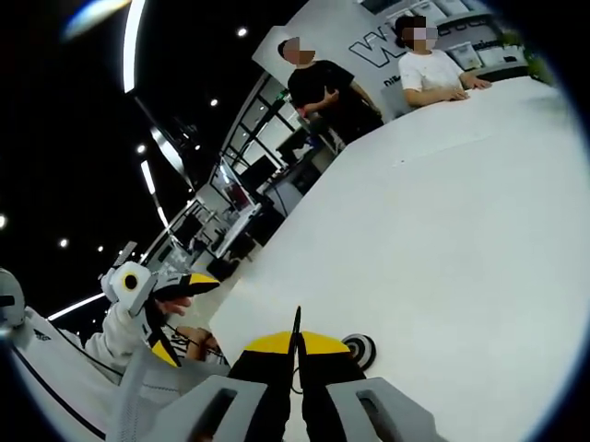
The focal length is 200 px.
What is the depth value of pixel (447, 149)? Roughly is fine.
0.31 meters
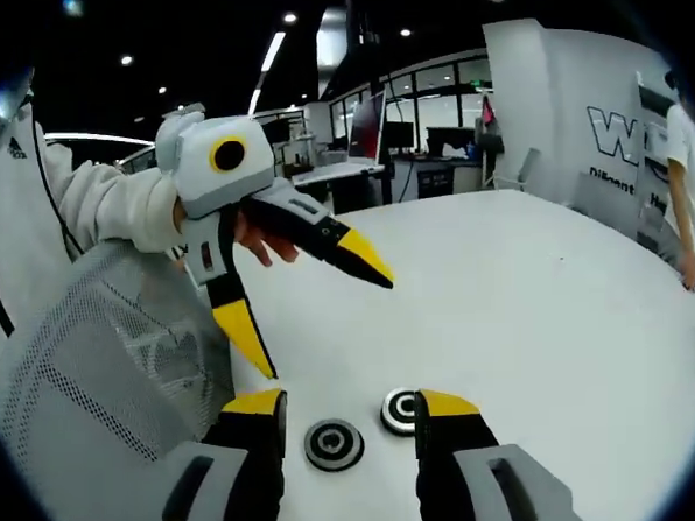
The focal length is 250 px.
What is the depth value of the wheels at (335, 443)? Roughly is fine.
0.14 meters
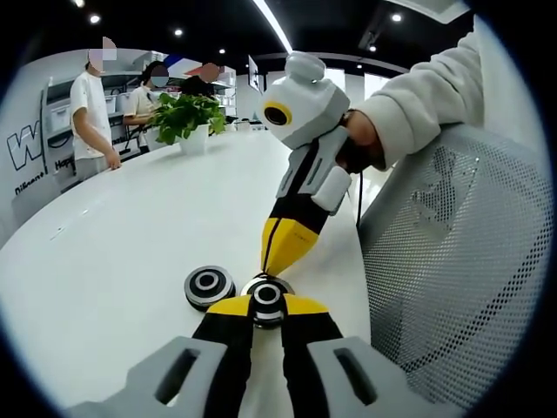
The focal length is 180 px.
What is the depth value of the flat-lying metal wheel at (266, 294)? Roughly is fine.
0.13 meters
